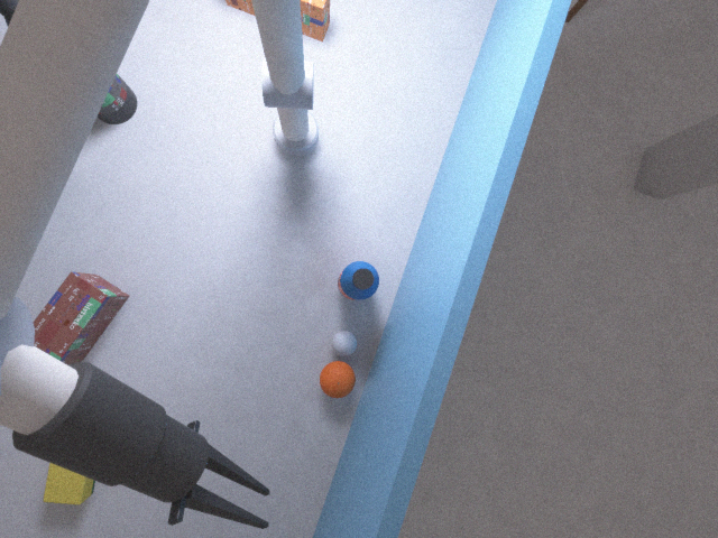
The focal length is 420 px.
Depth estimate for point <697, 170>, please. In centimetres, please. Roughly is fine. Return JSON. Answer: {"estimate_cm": 137}
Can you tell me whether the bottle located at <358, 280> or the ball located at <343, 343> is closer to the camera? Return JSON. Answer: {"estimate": "bottle"}
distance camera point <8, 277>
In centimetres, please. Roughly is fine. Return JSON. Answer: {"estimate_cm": 23}
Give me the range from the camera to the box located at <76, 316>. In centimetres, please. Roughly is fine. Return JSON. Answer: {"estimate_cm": 63}
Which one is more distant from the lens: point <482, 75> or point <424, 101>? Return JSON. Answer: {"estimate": "point <424, 101>"}
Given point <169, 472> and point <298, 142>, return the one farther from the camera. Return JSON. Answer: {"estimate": "point <298, 142>"}
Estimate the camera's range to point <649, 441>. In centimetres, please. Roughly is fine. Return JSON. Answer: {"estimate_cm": 156}
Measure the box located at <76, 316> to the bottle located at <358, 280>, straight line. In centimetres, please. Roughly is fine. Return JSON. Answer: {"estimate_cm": 43}
